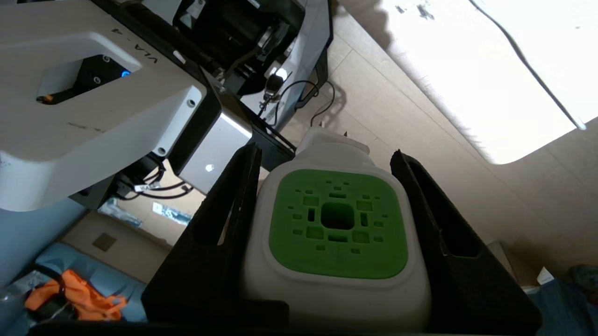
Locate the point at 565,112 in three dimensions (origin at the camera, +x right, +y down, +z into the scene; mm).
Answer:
(279, -59, 319)

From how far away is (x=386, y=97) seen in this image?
1.044 meters

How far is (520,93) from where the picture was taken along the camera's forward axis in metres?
0.317

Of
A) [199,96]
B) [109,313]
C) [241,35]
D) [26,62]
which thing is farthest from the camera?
[109,313]

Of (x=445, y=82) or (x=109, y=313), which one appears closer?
(x=445, y=82)

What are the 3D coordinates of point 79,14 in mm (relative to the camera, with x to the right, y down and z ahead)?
(-241, -169, 333)

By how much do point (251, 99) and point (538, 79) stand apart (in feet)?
2.531

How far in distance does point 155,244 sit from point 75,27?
6.216 ft

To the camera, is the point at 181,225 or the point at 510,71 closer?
the point at 510,71

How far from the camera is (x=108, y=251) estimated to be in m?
1.773

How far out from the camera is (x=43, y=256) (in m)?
1.586

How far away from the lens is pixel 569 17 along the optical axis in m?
0.279

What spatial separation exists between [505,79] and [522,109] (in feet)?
0.133

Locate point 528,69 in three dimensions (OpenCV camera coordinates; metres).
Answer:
(0.229, -0.099, 0.305)

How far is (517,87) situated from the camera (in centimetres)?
31.4

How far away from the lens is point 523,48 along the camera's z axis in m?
0.296

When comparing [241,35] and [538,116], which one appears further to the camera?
[241,35]

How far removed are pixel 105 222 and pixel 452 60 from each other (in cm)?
211.0

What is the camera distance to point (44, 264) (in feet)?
5.165

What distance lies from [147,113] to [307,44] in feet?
1.986

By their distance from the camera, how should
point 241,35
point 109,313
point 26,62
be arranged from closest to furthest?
point 26,62 < point 241,35 < point 109,313

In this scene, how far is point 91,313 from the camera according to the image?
160.7cm

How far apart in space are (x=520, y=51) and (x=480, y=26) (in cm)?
4.8
